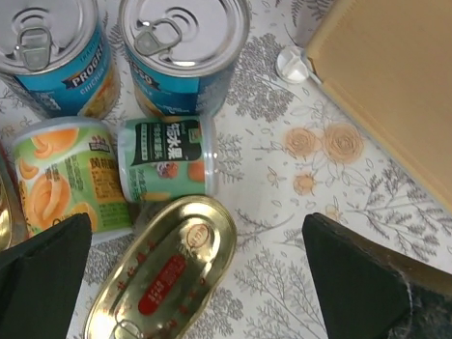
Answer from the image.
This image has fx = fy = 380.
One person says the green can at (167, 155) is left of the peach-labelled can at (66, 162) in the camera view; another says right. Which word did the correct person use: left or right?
right
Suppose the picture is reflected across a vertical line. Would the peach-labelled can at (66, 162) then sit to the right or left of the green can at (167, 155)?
right
